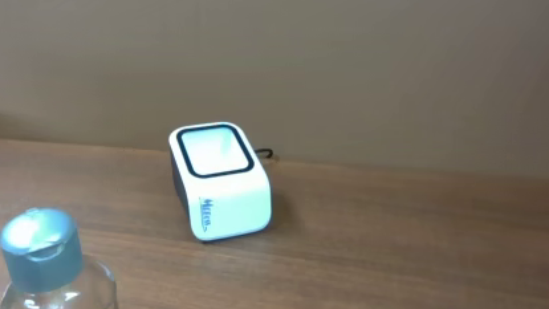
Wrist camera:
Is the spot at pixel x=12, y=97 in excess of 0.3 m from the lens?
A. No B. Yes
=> B
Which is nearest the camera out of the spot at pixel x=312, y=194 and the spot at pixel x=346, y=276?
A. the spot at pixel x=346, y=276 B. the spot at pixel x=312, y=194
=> A
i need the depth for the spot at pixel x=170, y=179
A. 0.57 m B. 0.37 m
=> A
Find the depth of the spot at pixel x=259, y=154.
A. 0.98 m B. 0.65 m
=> B
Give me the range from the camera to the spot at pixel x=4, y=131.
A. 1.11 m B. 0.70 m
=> B
